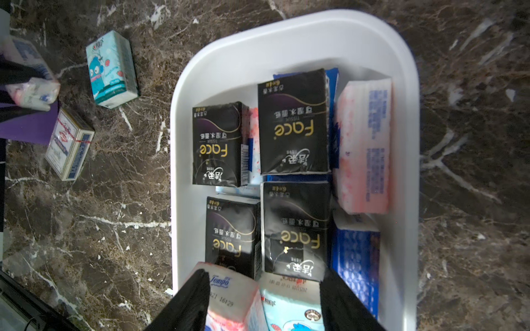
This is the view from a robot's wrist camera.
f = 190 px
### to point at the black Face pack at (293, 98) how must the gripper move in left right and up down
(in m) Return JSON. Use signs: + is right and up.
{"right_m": 0.020, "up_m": 0.073}

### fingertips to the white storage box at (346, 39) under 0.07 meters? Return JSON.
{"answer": false}

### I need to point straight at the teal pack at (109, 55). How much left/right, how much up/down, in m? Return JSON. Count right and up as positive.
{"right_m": -0.191, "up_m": 0.104}

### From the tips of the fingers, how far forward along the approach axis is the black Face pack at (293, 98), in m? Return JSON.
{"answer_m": 0.068}

